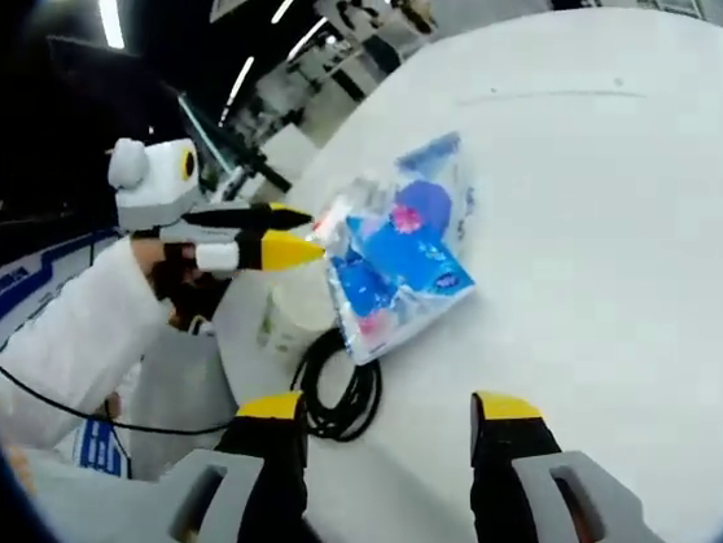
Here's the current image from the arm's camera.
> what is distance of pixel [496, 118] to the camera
284 millimeters
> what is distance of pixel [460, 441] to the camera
145 millimeters
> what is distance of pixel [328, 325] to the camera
250 millimeters
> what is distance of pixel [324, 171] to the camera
586 millimeters
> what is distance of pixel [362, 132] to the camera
572 millimeters
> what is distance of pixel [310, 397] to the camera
246 millimeters
